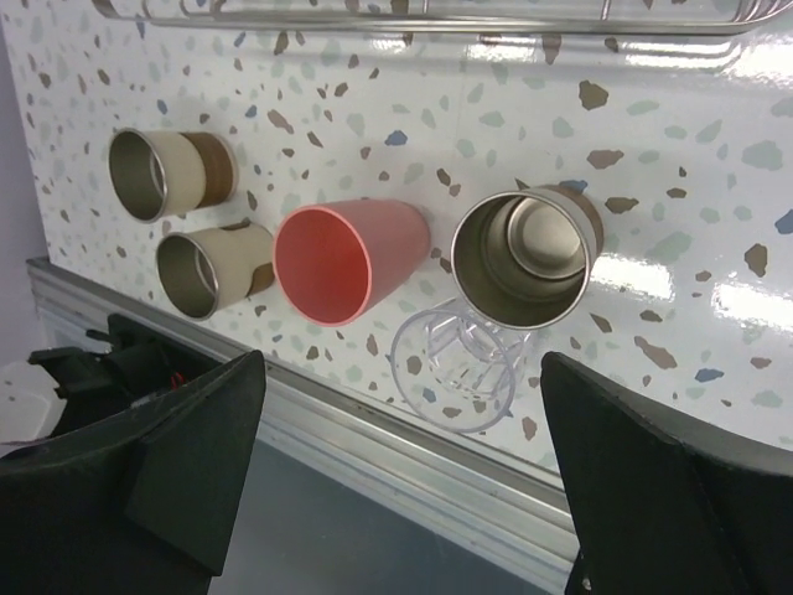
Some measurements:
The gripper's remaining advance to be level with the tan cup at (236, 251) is 22 centimeters.
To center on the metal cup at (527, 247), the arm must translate right.
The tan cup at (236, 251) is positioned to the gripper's left.
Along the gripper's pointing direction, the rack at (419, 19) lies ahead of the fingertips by 28 centimeters.
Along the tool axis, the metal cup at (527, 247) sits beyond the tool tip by 17 centimeters.
